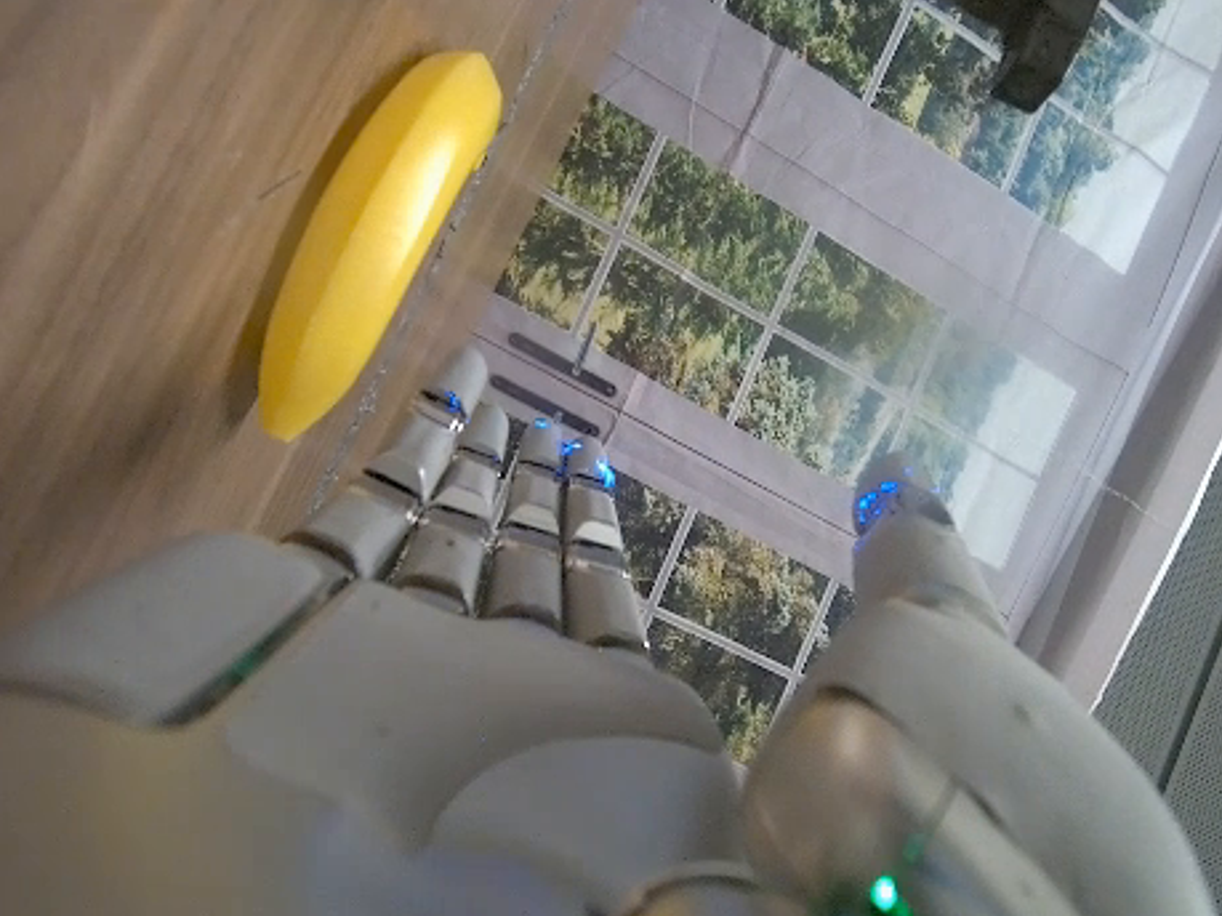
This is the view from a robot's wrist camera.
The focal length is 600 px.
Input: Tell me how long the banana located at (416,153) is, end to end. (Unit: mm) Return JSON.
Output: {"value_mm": 144}
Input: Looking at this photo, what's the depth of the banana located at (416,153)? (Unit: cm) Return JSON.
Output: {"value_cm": 19.6}
